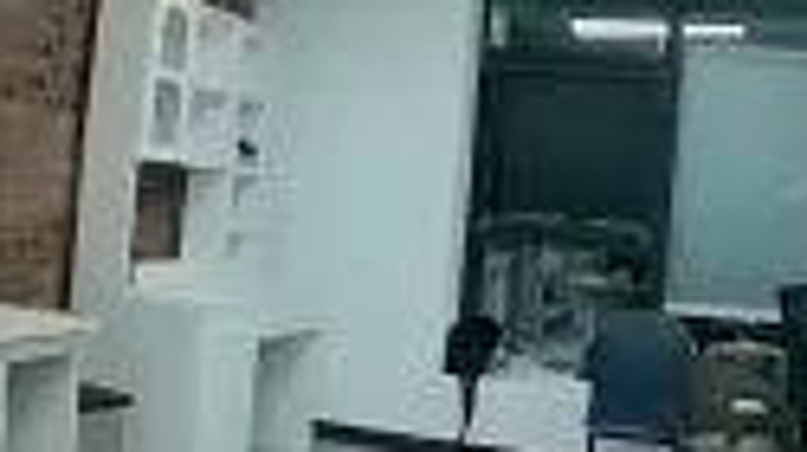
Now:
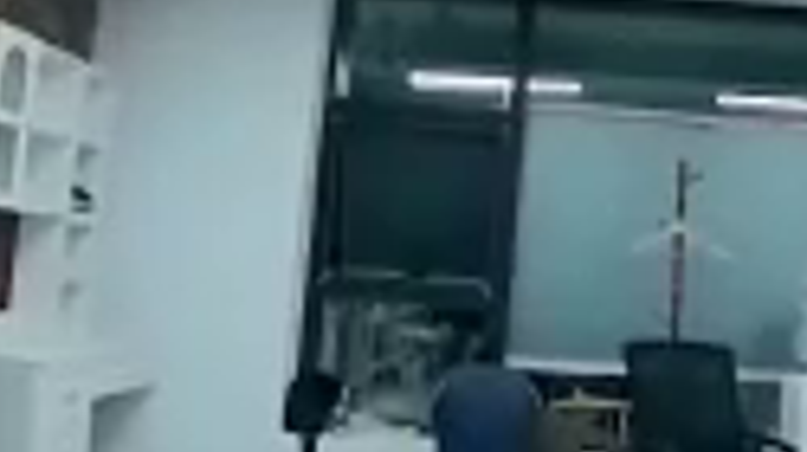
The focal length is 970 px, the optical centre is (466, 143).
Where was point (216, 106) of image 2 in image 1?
[374, 59]
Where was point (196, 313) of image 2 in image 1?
[360, 259]
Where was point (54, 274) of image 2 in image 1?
[221, 224]
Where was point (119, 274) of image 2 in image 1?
[284, 222]
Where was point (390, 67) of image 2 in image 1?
[550, 16]
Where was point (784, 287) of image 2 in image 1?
out of view
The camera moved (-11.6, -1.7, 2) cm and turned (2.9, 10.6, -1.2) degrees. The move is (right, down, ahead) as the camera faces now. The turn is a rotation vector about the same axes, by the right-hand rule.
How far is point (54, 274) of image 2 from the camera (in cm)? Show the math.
Same point in image 1: (221, 224)
Lens distortion: too large to triangulate
Estimated depth ≈ 379.6 cm
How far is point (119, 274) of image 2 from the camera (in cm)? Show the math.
Same point in image 1: (284, 222)
Lens distortion: too large to triangulate
Estimated depth ≈ 424.8 cm
